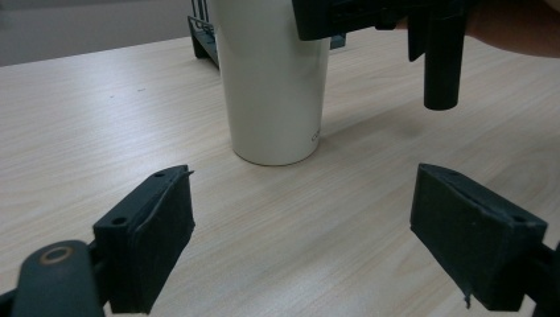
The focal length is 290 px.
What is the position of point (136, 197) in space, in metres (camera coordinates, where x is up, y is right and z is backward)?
(-0.010, -0.037, -0.074)

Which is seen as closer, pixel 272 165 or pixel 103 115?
pixel 272 165

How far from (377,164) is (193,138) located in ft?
0.562

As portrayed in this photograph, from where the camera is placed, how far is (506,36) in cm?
19.1

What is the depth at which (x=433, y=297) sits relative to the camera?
15.0 centimetres

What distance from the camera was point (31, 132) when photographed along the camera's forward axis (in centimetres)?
29.0

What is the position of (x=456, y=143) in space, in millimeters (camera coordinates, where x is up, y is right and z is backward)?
(14, 164, -265)

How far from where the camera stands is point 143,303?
6.7cm

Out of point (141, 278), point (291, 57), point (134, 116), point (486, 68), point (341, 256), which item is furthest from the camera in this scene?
point (486, 68)

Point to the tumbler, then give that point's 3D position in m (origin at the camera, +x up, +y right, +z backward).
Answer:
(275, 85), at (0.052, -0.003, -0.204)

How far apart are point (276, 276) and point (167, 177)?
0.103 metres

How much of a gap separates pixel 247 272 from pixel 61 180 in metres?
0.179

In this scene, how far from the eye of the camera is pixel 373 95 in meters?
0.348

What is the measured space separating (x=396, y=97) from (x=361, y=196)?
0.612 feet

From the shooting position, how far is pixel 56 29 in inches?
50.09

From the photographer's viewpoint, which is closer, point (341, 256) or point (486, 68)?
point (341, 256)

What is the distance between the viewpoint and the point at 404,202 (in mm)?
206

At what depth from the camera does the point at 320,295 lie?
5.99 inches
